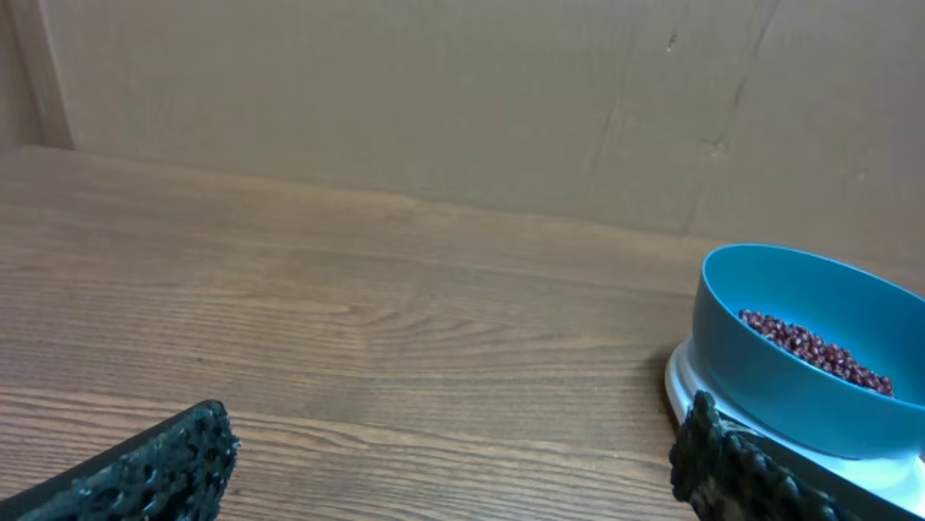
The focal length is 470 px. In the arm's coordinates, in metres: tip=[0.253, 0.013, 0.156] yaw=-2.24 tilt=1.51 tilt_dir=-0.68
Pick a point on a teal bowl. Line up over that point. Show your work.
Teal bowl: pixel (849, 421)
Where the gripper would land: below the picture
Error right in the picture ≈ 0.220 m
Error up in the picture ≈ 0.105 m
Picture right, in the arm's axes = (cos(yaw), sin(yaw)) = (cos(-2.24), sin(-2.24)) = (-0.620, -0.784)
Picture up, in the arm's axes = (-sin(yaw), cos(yaw)) = (0.784, -0.620)
Move = error right × picture right + error up × picture up = 0.220 × (-0.620, -0.784) + 0.105 × (0.784, -0.620) = (-0.054, -0.238) m
Target = tip + move = (0.253, 0.013) + (-0.054, -0.238) = (0.199, -0.225) m
Distance to move = √((-0.054)² + (-0.238)²) = 0.244 m
Lined up before moving (within 0.02 m)? 0.244 ≥ 0.02, so no
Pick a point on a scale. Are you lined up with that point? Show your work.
Scale: pixel (891, 478)
Where the gripper would land: below the picture
Error right in the picture ≈ 0.277 m
Error up in the picture ≈ 0.111 m
Picture right, in the arm's axes = (cos(yaw), sin(yaw)) = (cos(-2.24), sin(-2.24)) = (-0.620, -0.784)
Picture up, in the arm's axes = (-sin(yaw), cos(yaw)) = (0.784, -0.620)
Move = error right × picture right + error up × picture up = 0.277 × (-0.620, -0.784) + 0.111 × (0.784, -0.620) = (-0.085, -0.286) m
Target = tip + move = (0.253, 0.013) + (-0.085, -0.286) = (0.168, -0.273) m
Distance to move = √((-0.085)² + (-0.286)²) = 0.298 m
Lined up (within 0.02 m)? 0.298 ≥ 0.02, so no
